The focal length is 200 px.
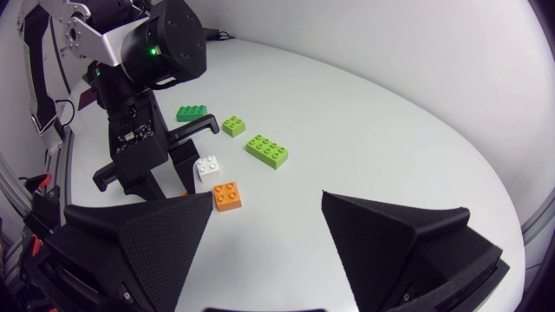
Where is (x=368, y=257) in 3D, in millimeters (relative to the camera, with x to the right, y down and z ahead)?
(40, 46, 64)

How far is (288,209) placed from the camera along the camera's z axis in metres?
0.255

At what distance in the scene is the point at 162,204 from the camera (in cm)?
7.0

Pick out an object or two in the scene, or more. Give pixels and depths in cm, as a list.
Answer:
- small lime brick (231,126): 35.1 cm
- orange brick (227,195): 24.8 cm
- dark green brick (192,113): 38.8 cm
- long lime brick (266,149): 31.0 cm
- white brick (208,167): 28.2 cm

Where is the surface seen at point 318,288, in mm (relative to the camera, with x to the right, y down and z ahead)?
(55, 161, 176)

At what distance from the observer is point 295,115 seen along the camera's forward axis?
41.6 cm

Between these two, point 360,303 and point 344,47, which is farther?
point 344,47

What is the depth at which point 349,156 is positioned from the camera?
32.9cm

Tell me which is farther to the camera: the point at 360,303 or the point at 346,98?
the point at 346,98

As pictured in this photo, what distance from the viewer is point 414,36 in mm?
402

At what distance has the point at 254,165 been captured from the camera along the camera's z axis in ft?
1.024

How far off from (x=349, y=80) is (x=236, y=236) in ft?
1.869

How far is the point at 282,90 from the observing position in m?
0.501

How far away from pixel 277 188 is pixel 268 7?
32.20 inches

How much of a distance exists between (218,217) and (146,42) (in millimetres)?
218

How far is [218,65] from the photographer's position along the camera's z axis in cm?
65.4

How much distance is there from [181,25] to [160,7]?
0.081 ft

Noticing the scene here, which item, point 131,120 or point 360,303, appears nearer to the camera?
point 360,303
